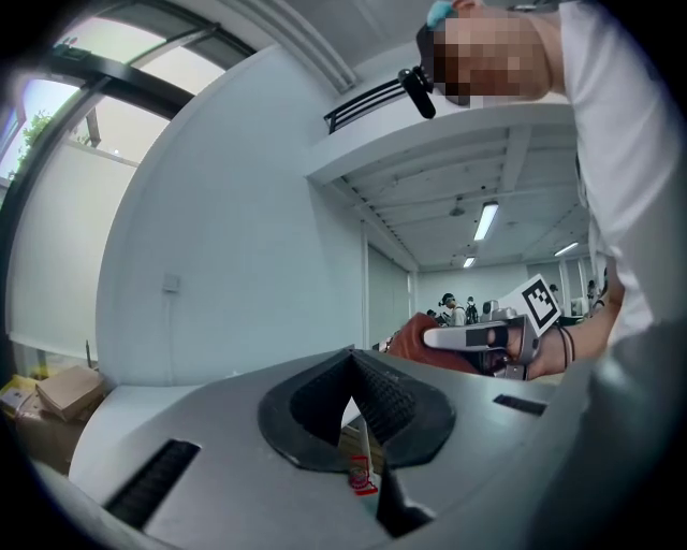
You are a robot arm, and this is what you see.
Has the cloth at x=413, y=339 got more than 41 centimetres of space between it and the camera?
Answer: nope
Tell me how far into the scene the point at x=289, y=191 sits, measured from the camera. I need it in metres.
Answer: 1.169 metres
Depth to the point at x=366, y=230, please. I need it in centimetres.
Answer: 235.6 centimetres
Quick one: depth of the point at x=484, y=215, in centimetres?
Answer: 155.1 centimetres
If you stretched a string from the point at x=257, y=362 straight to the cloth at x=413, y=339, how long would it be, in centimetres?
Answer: 104.2 centimetres
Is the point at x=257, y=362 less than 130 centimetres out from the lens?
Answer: yep
